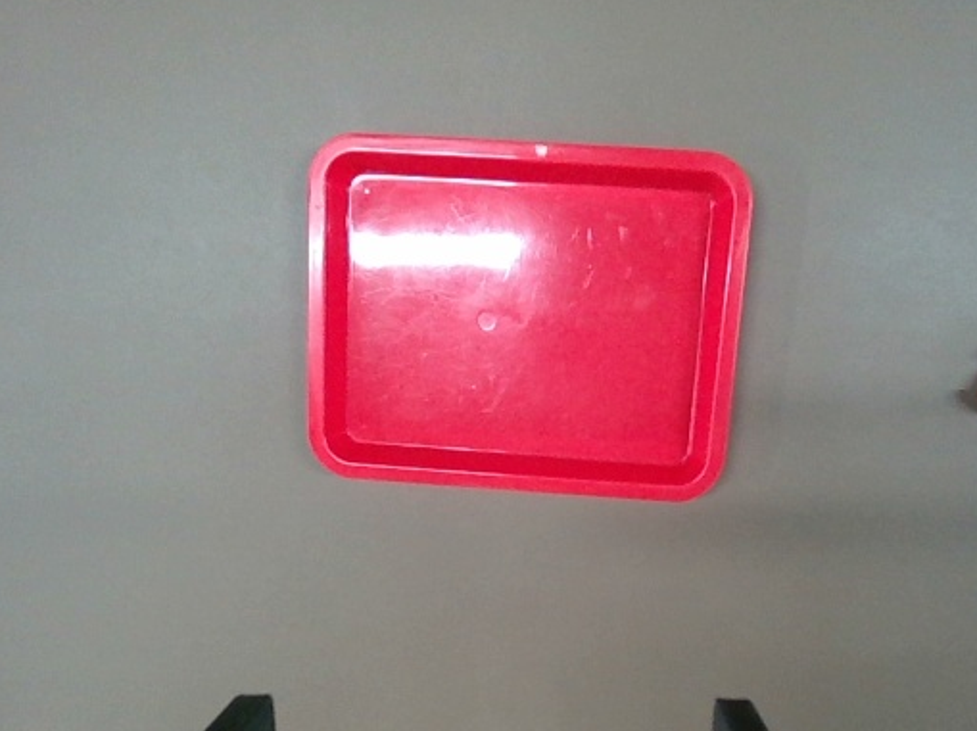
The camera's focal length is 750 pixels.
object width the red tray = 33.3 cm.
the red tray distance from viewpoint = 59.8 cm.
